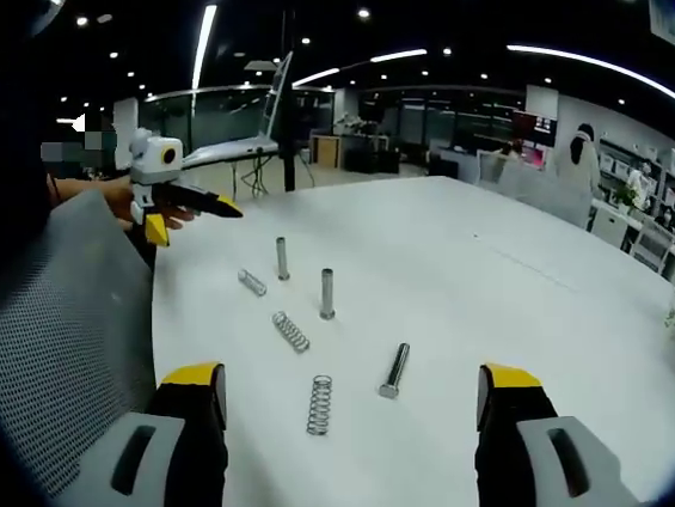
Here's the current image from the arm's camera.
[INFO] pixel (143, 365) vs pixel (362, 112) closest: Pixel (143, 365)
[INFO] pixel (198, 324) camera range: 260 mm
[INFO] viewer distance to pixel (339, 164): 5074 mm
